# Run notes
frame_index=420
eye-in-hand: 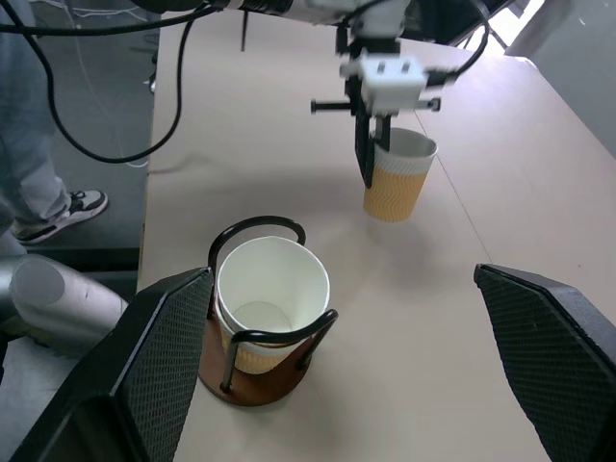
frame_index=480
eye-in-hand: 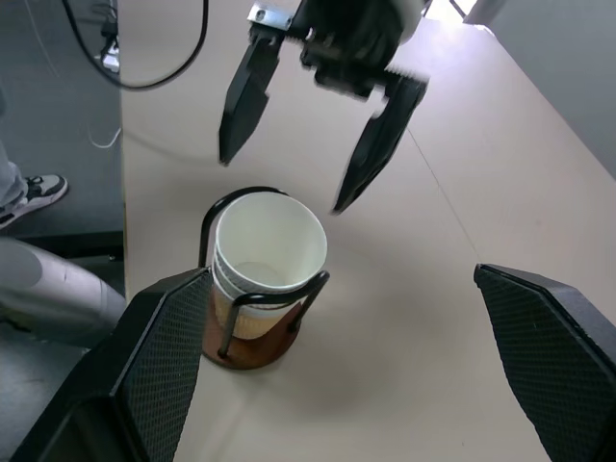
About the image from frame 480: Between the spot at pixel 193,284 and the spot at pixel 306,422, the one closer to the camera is the spot at pixel 193,284.
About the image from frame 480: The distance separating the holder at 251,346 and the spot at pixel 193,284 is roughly 9.9 inches.
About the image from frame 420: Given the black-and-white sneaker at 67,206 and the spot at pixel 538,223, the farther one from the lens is the black-and-white sneaker at 67,206.
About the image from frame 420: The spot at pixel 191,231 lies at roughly 15.4 inches from the camera.
